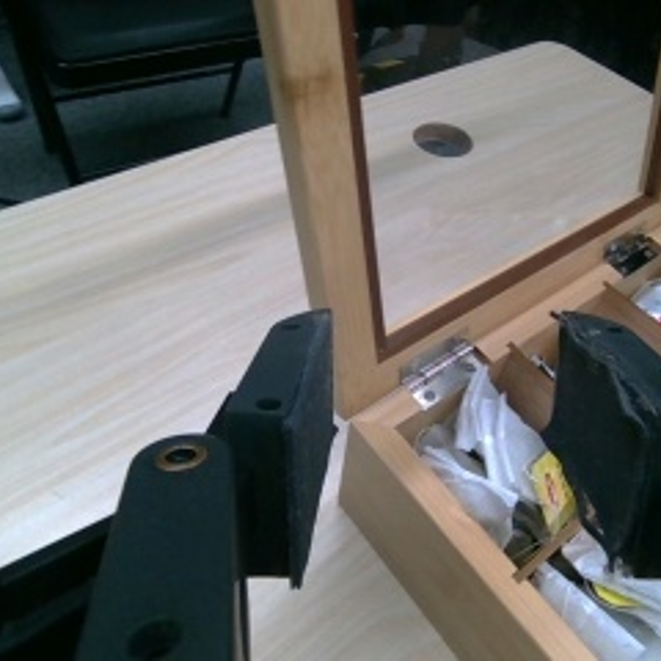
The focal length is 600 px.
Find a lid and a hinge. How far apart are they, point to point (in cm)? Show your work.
Lid: at (472, 174), depth ≈ 23.1 cm
Hinge: at (439, 370), depth ≈ 24.6 cm
Gap across the image ≈ 7.7 cm
Depth gap = 24.6 − 23.1 = 1.5 cm
Straight-line distance = √(gap across the image² + depth gap²) = √(7.7² + 1.5²) = 7.8 cm
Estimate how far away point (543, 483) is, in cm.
23.0
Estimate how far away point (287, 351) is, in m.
0.090
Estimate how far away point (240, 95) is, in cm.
158.5
